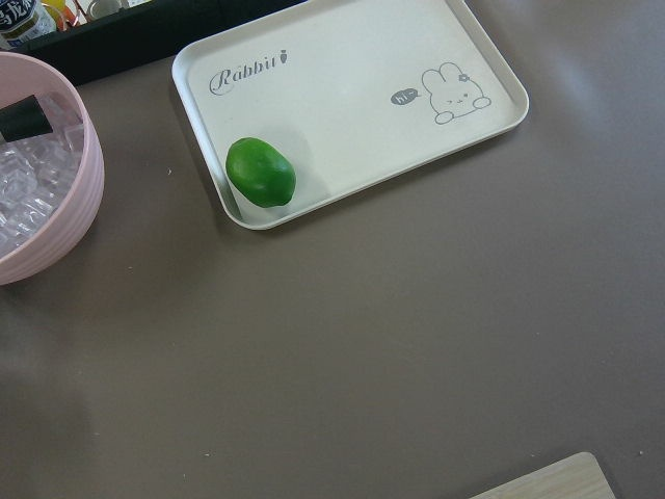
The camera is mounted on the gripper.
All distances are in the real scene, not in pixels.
Distance between the spot at pixel (341, 315) and the spot at pixel (287, 405) please
84 millimeters.
Find the depth of the spot at pixel (287, 405).
384 millimeters.
How much more remote from the camera is the spot at pixel (368, 82) than the spot at pixel (341, 315)?
77 millimeters.
Estimate how far from the lens the spot at pixel (660, 104) is.
465 millimeters.
